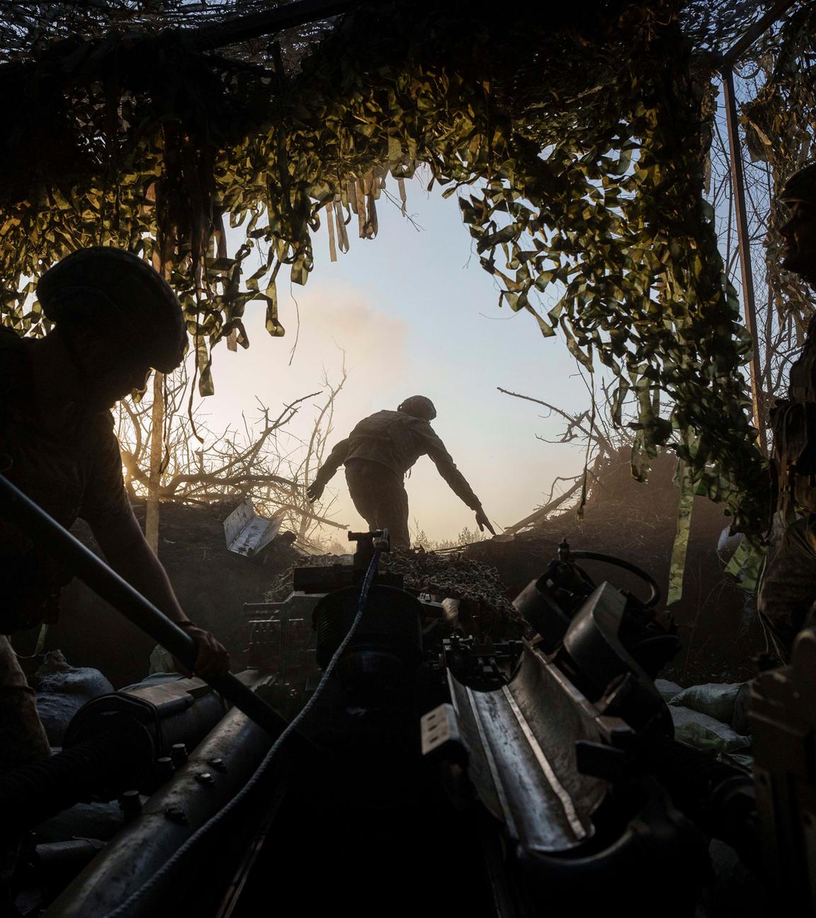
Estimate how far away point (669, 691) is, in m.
5.676
